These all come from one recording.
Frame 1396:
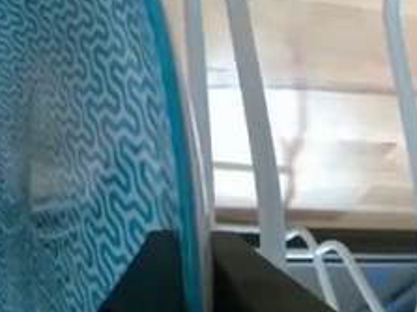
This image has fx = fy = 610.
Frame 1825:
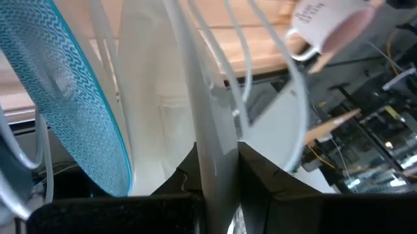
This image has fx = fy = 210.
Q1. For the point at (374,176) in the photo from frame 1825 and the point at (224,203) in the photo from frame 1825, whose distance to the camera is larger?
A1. The more distant is the point at (374,176) in the photo from frame 1825.

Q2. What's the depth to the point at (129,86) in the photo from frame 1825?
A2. 7.7 inches from the camera.

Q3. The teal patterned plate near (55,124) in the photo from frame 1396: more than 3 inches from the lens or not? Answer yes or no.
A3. yes

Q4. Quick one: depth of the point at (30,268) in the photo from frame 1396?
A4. The camera is 6.4 inches from the point at (30,268) in the photo from frame 1396.

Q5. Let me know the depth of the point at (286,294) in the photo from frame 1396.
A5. The camera is 3.2 inches from the point at (286,294) in the photo from frame 1396.

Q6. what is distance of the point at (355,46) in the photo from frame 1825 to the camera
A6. About 112.2 inches from the camera.

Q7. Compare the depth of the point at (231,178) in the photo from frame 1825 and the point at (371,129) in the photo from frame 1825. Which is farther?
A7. The point at (371,129) in the photo from frame 1825, I'd say.

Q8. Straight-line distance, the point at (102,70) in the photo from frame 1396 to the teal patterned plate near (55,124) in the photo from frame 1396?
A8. It's about 1.1 inches.

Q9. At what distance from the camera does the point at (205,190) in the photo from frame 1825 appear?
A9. About 2.8 inches from the camera.

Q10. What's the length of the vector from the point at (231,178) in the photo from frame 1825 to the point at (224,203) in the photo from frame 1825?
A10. About 0.4 inches apart.

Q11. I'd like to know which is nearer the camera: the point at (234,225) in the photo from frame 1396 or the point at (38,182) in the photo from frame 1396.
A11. The point at (38,182) in the photo from frame 1396 is closer to the camera.

